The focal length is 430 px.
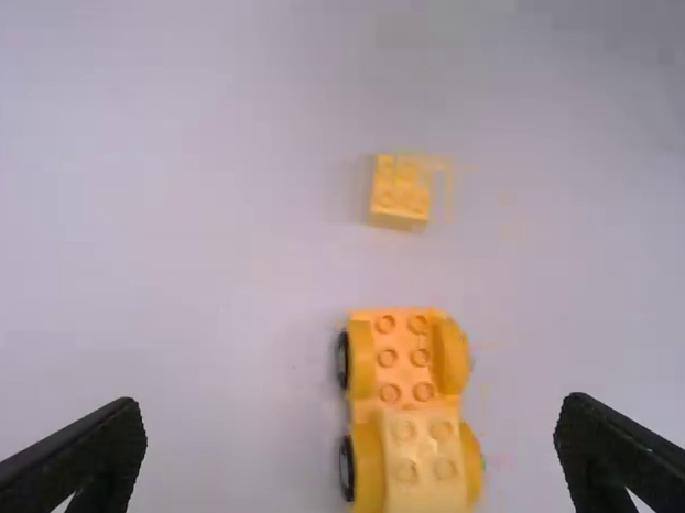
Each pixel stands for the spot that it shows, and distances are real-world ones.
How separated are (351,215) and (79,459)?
18.5cm

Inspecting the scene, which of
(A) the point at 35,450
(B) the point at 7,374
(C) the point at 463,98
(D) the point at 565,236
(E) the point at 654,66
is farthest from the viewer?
(E) the point at 654,66

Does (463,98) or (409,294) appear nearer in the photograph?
(409,294)

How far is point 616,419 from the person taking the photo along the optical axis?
7.6 cm

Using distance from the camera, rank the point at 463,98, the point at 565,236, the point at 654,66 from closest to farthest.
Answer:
the point at 565,236 → the point at 463,98 → the point at 654,66

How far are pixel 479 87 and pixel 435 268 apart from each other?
0.13m

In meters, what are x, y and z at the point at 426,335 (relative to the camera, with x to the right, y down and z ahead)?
(0.039, 0.037, 0.200)

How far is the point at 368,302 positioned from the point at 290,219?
62 millimetres

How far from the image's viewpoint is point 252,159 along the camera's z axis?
245 mm

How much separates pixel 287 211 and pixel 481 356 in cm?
13.0

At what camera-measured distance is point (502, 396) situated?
22.0 cm

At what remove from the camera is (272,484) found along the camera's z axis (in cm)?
19.6

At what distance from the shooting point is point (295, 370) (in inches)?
8.37

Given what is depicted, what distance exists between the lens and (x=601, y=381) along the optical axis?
22.9cm

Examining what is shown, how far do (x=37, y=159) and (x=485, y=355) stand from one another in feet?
0.85

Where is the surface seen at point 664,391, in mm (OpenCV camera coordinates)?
(178, 75, 231)

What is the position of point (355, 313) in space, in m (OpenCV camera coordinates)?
(0.006, 0.028, 0.215)

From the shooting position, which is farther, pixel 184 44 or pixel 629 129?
pixel 629 129

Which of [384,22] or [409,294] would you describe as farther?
[384,22]

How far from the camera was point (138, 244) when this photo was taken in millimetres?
222

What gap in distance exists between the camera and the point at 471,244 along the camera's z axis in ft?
0.80

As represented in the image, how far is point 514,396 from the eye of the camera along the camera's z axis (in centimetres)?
22.1

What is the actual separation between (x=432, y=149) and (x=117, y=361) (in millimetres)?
206
